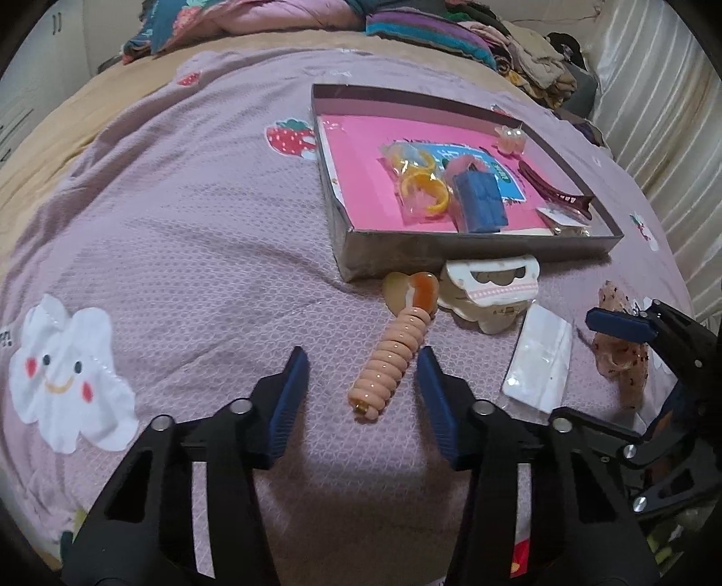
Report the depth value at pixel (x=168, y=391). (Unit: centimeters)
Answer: The camera sees pixel (x=168, y=391) at a depth of 10.8 centimeters.
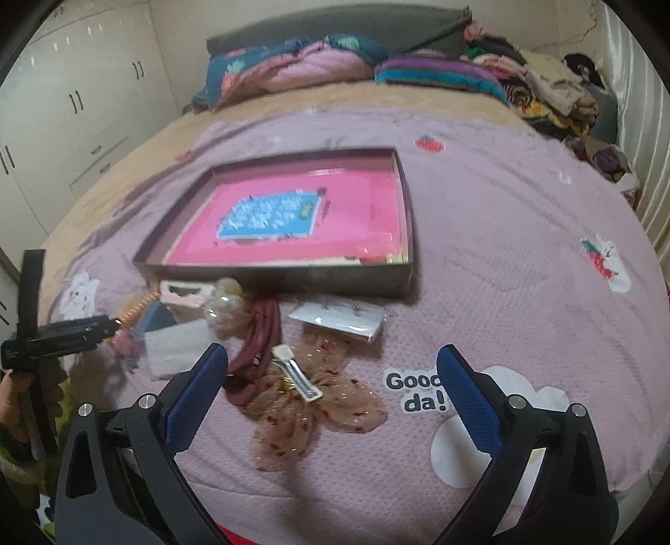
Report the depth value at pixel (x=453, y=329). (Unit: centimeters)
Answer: The camera sees pixel (x=453, y=329) at a depth of 18.2 centimeters.
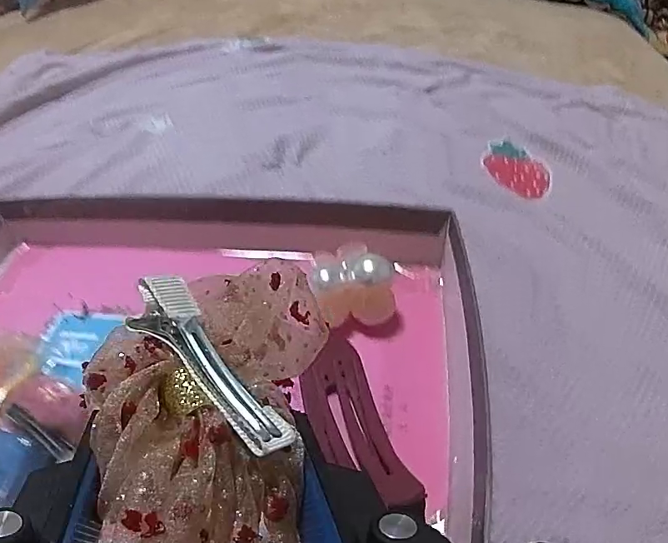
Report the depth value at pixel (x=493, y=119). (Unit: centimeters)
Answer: The camera sees pixel (x=493, y=119) at a depth of 44.5 centimeters.
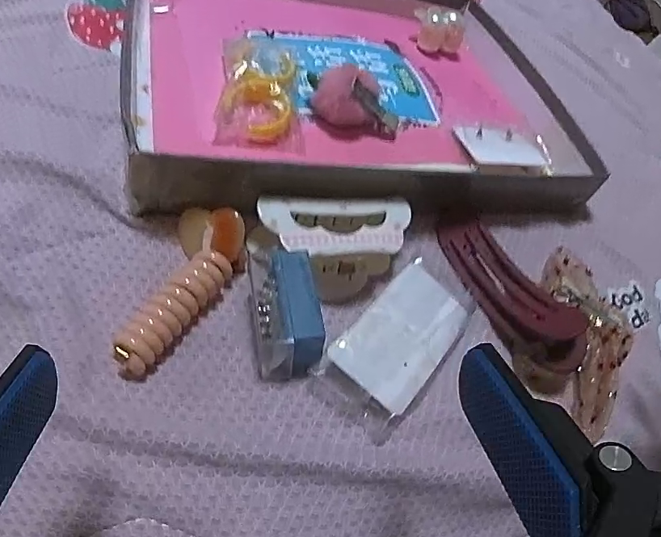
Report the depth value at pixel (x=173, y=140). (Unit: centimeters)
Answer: The camera sees pixel (x=173, y=140) at a depth of 23.9 centimeters.
